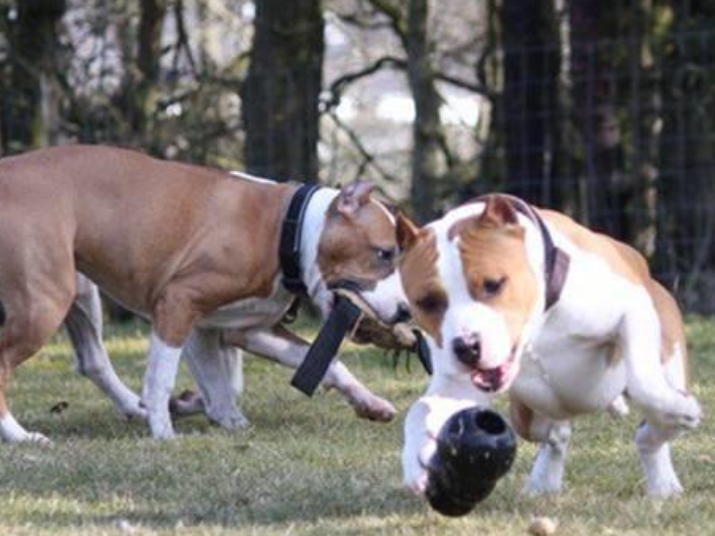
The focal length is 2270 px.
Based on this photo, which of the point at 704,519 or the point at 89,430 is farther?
the point at 89,430

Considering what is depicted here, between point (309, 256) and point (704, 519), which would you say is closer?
point (704, 519)

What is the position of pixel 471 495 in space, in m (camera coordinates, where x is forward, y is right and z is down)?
(5.43, 0.27, 0.54)

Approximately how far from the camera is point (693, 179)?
15.7 meters

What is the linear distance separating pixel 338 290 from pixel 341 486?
75.9 inches

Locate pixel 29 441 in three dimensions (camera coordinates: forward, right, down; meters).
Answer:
(7.74, -1.12, 0.59)

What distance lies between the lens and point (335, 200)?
8.38m

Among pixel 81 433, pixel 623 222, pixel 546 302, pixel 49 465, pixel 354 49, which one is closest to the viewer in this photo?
pixel 546 302

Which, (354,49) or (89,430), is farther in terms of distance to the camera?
(354,49)

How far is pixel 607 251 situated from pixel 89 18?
12182 millimetres

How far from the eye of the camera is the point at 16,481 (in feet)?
21.6

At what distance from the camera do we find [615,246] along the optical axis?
5.98 metres

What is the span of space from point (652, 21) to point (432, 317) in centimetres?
1213

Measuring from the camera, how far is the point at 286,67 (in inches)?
646

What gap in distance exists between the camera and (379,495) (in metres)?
6.17

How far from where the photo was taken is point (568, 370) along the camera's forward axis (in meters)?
5.74

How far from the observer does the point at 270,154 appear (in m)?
15.8

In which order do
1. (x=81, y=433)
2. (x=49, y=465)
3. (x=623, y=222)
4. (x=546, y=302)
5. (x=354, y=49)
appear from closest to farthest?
(x=546, y=302), (x=49, y=465), (x=81, y=433), (x=623, y=222), (x=354, y=49)

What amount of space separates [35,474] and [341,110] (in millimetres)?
13960

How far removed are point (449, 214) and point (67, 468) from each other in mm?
1792

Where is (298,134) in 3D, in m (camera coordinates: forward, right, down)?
(15.77, -0.41, -0.93)

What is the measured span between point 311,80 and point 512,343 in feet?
35.6

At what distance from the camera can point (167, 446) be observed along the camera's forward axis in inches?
300
